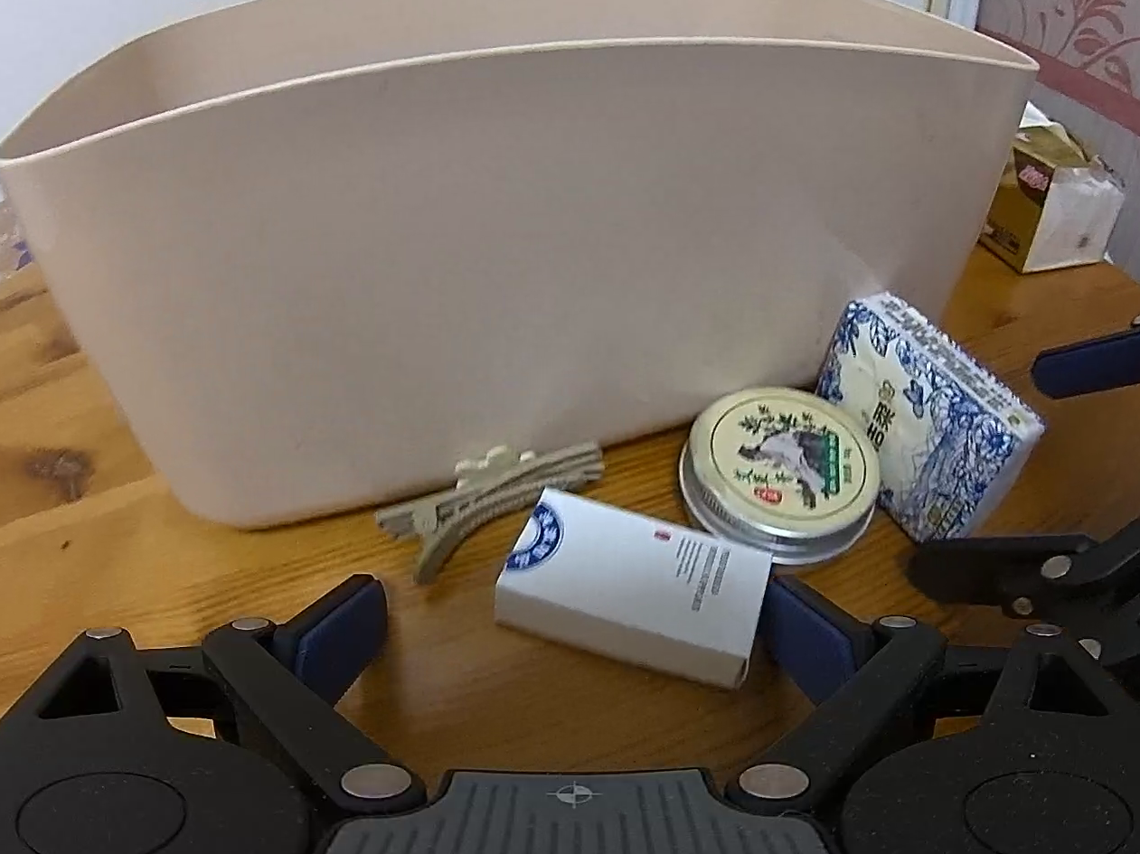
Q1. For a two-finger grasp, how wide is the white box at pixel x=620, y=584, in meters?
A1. 0.033 m

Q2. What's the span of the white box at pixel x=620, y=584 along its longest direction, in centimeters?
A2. 5.8 cm

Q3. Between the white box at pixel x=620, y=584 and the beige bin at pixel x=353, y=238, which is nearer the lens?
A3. the beige bin

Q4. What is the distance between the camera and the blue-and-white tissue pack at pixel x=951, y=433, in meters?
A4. 0.156 m

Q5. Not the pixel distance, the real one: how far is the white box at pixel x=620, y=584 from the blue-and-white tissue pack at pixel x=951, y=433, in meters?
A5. 0.094 m

